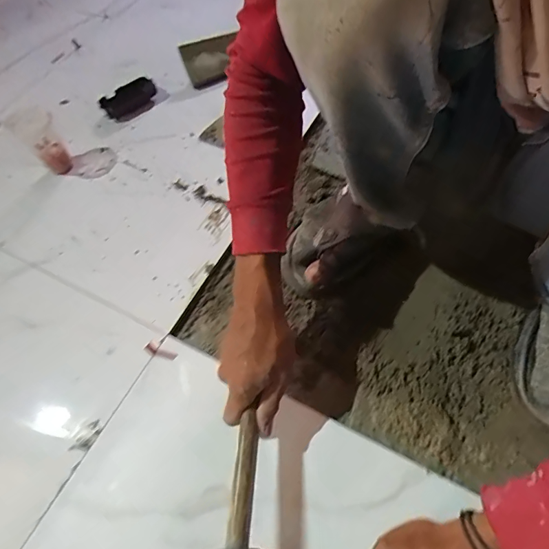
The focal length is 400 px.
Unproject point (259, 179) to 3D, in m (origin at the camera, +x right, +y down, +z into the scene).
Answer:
(-0.015, -0.092, 0.381)

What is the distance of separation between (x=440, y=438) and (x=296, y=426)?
15.5cm

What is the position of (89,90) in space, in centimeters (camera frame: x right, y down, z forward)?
(-39.3, -39.0, 83.9)

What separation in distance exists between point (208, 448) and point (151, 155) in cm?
49.5

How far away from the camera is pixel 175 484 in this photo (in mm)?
435

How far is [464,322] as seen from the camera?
48.6cm

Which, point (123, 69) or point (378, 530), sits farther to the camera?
point (123, 69)

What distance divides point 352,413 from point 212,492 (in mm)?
177

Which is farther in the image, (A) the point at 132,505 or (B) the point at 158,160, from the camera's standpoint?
(B) the point at 158,160

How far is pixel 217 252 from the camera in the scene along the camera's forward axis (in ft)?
1.883

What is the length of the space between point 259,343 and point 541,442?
313mm

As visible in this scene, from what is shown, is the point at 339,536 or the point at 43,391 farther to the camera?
the point at 43,391

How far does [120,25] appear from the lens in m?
0.940

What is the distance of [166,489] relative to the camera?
431 millimetres

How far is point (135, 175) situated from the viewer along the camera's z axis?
26.28 inches

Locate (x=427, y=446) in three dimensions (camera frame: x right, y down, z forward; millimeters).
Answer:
(165, 185, 427)

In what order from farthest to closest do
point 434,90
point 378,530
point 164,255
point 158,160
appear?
point 158,160
point 164,255
point 378,530
point 434,90

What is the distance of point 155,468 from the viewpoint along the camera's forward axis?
440mm

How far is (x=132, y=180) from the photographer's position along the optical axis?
0.661 metres

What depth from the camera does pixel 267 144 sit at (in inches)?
14.98

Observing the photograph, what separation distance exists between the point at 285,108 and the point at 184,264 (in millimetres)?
270

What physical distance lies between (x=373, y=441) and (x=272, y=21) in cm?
41.6

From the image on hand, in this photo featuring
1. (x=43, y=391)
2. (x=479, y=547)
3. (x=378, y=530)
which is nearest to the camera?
(x=479, y=547)
